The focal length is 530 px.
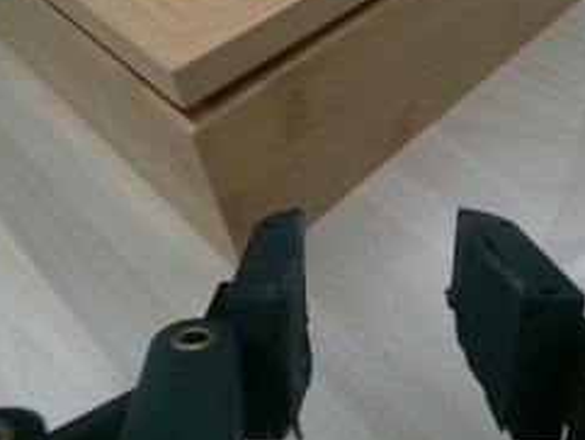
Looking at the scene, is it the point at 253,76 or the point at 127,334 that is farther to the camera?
the point at 127,334

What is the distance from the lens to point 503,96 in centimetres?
22.9

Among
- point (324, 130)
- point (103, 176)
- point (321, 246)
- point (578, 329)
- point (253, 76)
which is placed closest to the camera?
point (578, 329)

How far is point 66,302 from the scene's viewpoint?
194mm

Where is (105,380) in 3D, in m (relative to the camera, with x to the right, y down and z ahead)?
(-0.060, 0.052, 0.176)

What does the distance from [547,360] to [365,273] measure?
0.377 feet

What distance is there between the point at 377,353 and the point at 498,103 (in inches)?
5.02

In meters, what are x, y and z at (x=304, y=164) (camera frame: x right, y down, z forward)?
(0.004, -0.018, 0.172)

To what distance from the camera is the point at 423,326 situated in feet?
0.566

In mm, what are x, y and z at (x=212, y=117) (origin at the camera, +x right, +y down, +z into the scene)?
(-19, -25, 132)

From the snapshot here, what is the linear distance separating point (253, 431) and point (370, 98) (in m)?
0.126

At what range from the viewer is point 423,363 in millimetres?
166

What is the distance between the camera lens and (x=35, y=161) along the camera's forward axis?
0.235 m

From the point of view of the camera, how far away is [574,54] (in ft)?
0.786

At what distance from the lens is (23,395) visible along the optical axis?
17.6cm

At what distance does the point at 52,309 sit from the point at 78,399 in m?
0.036

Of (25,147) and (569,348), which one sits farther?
(25,147)

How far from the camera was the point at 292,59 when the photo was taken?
0.140 meters

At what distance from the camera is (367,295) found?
181 millimetres

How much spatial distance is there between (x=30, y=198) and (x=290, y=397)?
0.608 feet

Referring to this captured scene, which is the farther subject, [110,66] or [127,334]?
[127,334]

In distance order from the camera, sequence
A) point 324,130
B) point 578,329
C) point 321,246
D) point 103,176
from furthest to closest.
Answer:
point 103,176 → point 321,246 → point 324,130 → point 578,329

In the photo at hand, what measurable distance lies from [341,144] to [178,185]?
0.185 feet
